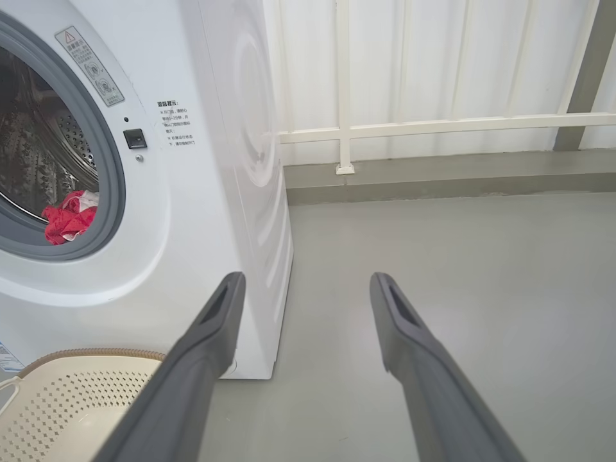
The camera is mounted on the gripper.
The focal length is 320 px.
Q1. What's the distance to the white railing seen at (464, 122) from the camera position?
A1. 46.7 in

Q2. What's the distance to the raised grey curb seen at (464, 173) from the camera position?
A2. 46.1 in

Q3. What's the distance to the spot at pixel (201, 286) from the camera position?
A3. 17.0 in

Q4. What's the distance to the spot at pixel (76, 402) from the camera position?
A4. 20.4 in

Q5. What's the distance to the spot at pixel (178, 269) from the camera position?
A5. 16.5 in

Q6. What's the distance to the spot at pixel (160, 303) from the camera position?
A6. 17.9 in

